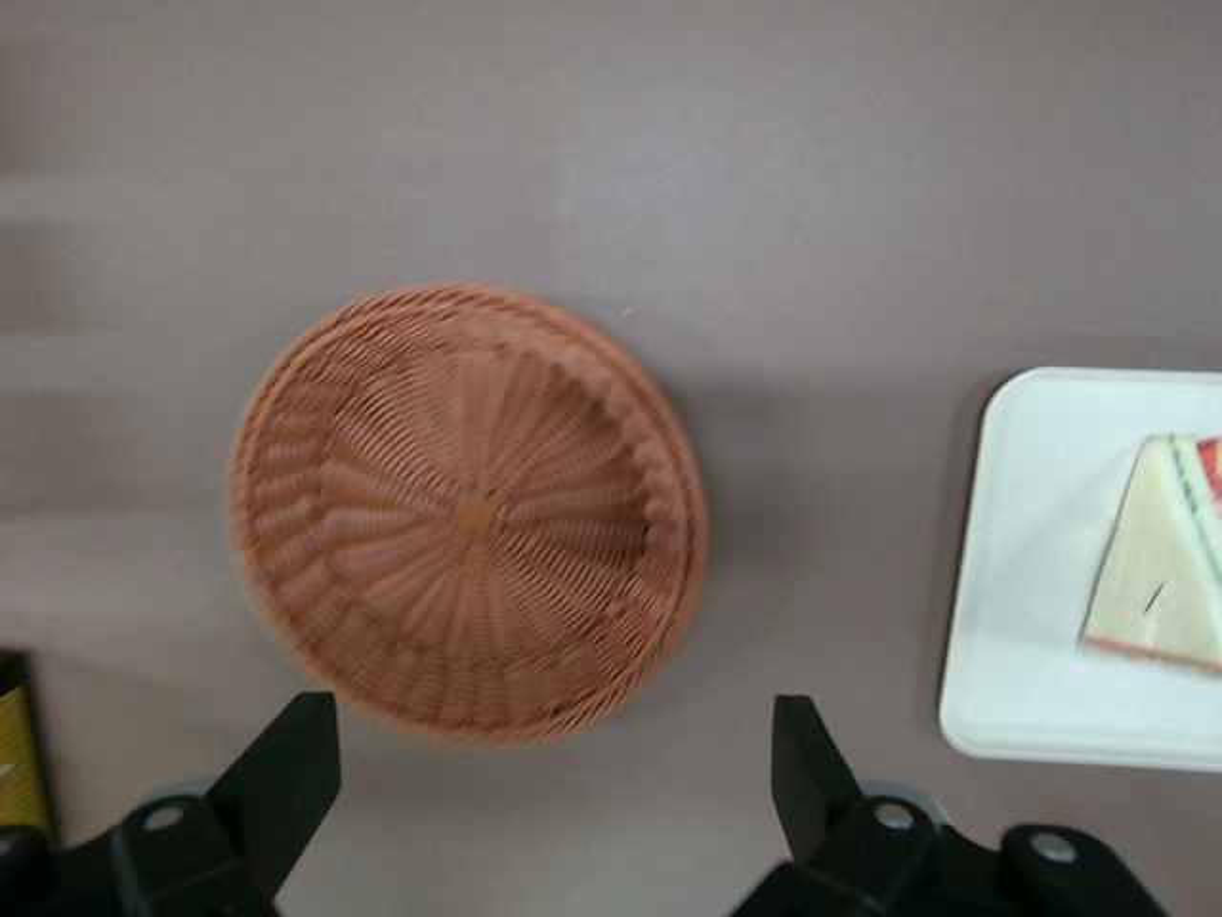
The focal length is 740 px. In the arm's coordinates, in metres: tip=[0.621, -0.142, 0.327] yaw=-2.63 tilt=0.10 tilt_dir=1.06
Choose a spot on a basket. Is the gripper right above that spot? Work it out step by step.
Basket: at (468, 516)
Going straight down, the gripper lands at: (633, 450)
Error right in the image ≈ -0.112 m
Error up in the image ≈ -0.050 m
Image right, in the arm's axes = (cos(yaw), sin(yaw)) = (cos(-2.63), sin(-2.63)) = (-0.872, -0.490)
Image up, in the arm's axes = (-sin(yaw), cos(yaw)) = (0.490, -0.872)
Move = error right × image right + error up × image up = -0.112 × (-0.872, -0.490) + (-0.050) × (0.490, -0.872) = (0.073, 0.098) m
Target = tip + move = (0.621, -0.142) + (0.073, 0.098) = (0.694, -0.044) m
Length of the move = √(0.073² + 0.098²) = 0.122 m
Lined up (within 0.02 m)? 0.122 ≥ 0.02, so no
